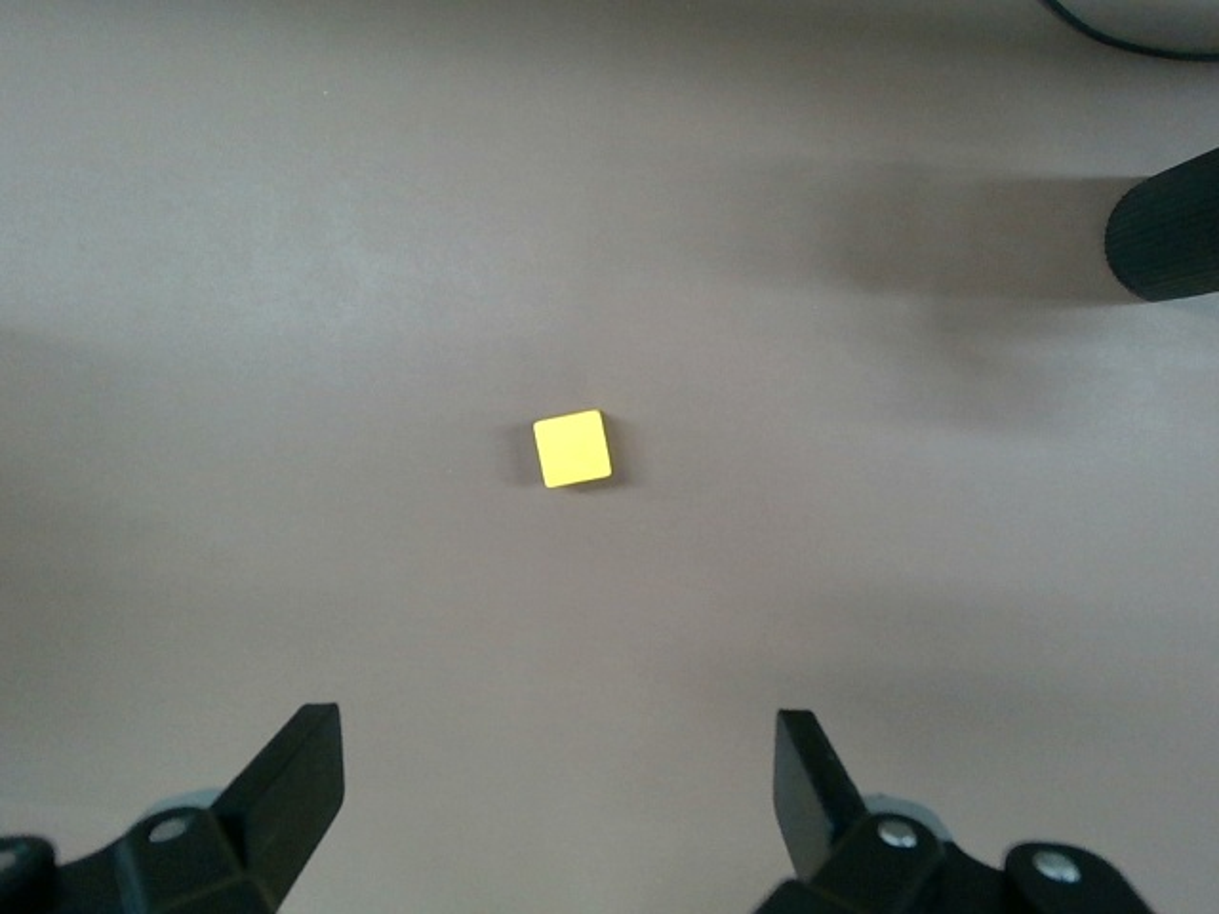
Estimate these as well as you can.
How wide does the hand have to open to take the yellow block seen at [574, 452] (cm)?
5.5 centimeters.

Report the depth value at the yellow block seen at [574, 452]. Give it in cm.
54.5 centimeters.

